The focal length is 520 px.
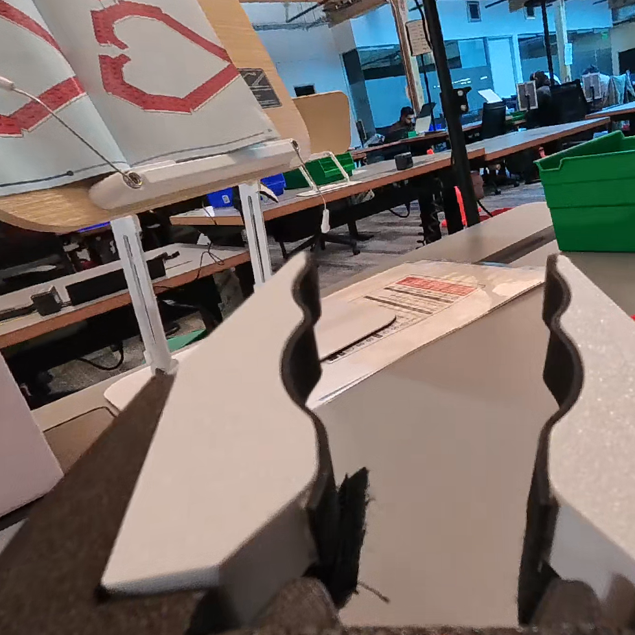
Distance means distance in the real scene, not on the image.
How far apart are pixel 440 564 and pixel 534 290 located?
0.316m

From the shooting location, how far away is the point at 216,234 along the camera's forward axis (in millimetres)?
2213

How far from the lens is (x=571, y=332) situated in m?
0.093

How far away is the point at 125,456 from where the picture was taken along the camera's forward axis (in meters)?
0.084

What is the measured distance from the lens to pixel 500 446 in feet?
0.859

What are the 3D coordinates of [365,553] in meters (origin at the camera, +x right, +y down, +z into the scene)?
(0.023, 0.101, 0.227)

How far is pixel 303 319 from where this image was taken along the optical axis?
107 mm

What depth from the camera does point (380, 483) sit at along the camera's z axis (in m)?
0.267

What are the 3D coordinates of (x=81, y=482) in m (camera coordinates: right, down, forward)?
(-0.031, 0.023, 0.081)

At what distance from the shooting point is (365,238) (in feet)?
16.135

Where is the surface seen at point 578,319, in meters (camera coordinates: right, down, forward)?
(0.053, 0.000, 0.096)

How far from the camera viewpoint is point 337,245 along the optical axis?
492.5 cm

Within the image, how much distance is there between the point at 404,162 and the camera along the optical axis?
2.146 meters
